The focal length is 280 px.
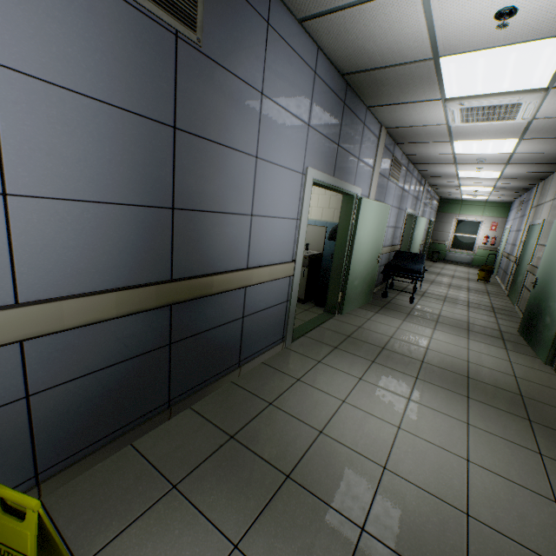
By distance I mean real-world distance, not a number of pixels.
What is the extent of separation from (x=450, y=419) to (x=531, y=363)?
7.86 ft

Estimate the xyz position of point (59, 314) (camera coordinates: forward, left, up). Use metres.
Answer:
(1.38, 1.09, -0.18)

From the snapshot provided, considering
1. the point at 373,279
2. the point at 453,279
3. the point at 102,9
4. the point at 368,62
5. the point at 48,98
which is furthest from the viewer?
the point at 453,279

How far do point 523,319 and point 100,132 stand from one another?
6501mm

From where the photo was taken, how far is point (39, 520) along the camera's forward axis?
3.29 feet

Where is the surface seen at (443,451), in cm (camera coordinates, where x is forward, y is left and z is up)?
(218, -130, -136)

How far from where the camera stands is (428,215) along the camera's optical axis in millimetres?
12516

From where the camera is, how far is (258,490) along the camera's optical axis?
5.63 feet

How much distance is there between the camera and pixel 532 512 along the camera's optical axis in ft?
5.82

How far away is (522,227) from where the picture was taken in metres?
8.80

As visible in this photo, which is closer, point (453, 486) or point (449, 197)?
point (453, 486)

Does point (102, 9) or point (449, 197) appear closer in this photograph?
point (102, 9)

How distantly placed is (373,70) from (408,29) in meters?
0.72

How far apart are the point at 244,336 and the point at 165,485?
135cm

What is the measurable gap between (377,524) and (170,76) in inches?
113

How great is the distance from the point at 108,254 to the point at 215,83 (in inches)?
52.9

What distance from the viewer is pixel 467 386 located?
10.3 ft

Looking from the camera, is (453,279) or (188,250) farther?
(453,279)

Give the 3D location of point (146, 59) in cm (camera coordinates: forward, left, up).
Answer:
(150, 71, 118)

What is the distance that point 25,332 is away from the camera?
50.6 inches

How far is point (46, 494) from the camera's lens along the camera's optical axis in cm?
155

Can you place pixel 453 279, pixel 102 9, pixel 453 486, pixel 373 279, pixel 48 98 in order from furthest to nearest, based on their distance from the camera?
pixel 453 279 > pixel 373 279 > pixel 453 486 > pixel 102 9 > pixel 48 98

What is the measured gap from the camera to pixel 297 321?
4508 millimetres
